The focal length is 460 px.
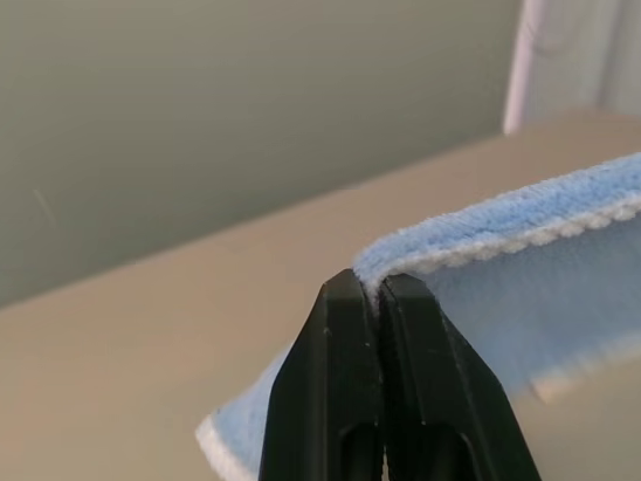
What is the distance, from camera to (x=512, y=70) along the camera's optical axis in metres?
0.89

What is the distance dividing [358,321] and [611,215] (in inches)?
2.22

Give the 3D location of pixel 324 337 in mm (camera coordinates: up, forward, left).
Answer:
(-15, 71, -1)

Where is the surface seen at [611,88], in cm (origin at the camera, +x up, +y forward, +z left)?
(27.9, 83.5, -53.2)

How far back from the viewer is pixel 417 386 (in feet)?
0.21

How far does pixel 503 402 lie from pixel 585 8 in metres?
0.98

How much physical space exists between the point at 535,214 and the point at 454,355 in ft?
0.12

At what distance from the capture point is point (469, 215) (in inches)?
3.60

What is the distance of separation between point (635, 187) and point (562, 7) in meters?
0.95

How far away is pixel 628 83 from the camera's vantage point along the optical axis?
814mm

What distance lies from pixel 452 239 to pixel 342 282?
0.076 ft

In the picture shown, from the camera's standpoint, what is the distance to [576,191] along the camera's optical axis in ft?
0.30

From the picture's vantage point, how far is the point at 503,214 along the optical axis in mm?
90

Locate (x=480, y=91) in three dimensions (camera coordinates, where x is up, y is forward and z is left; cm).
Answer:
(28.2, 87.4, -30.3)

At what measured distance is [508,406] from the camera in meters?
0.06

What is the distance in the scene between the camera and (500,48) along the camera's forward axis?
2.792 ft

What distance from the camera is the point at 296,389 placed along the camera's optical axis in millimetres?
65
